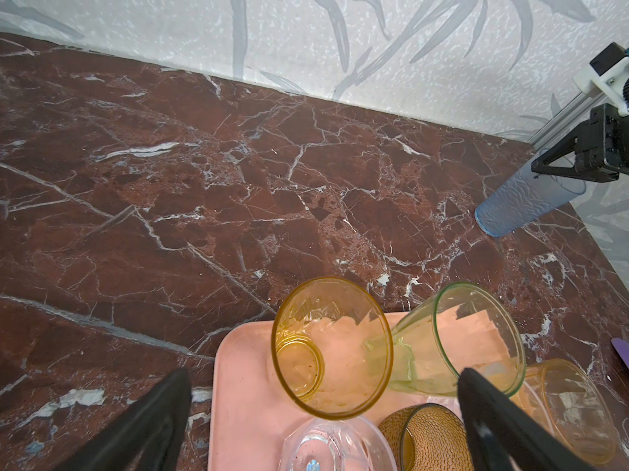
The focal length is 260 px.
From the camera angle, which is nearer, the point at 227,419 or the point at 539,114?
the point at 227,419

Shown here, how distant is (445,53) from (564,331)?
528 millimetres

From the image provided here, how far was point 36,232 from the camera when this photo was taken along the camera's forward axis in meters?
0.295

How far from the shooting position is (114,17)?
0.441 metres

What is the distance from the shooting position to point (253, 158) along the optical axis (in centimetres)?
42.0

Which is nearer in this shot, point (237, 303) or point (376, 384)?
point (376, 384)

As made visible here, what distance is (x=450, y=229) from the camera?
46.0cm

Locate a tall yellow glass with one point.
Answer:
(330, 346)

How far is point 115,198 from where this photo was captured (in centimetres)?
33.4

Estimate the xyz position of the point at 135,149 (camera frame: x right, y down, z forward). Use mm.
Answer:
(-243, -110, 374)

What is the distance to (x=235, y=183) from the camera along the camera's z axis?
1.278ft

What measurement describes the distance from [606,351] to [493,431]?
1.869 ft

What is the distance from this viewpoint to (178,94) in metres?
0.443

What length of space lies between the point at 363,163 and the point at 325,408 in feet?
1.301

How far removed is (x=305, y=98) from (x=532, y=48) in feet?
1.602

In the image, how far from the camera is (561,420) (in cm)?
26.4

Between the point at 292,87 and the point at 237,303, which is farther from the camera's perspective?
the point at 292,87

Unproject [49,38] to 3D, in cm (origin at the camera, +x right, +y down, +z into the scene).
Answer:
(-43.0, -30.0, 45.1)
